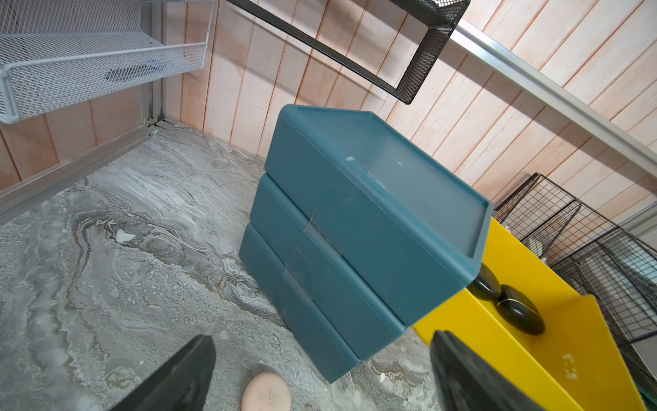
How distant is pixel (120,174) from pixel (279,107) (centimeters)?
31.9 centimeters
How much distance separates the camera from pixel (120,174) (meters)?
0.360 meters
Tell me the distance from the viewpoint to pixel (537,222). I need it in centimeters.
57.2 centimeters
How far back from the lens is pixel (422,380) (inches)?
12.9 inches
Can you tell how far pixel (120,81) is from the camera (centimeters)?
28.7 centimeters
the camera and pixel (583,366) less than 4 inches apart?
nope
